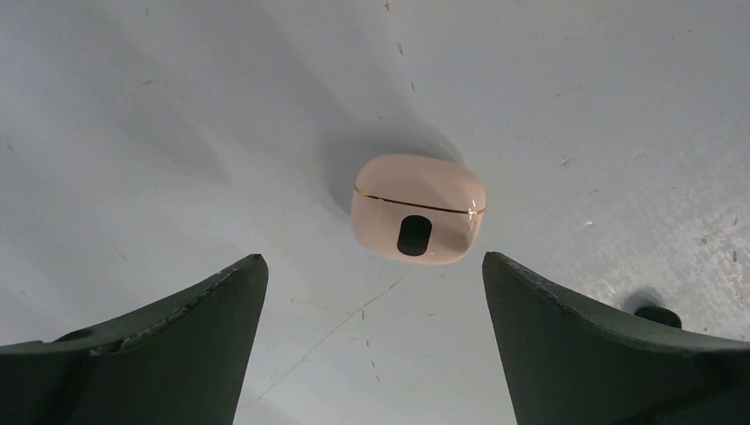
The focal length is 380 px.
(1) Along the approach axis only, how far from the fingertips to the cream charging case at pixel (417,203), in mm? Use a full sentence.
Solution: The approach-axis offset between the TCP and the cream charging case at pixel (417,203) is 17 mm.
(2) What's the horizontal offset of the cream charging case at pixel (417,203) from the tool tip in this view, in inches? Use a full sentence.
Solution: In the left-right direction, the cream charging case at pixel (417,203) is displaced from the claw by 0.7 in to the right.
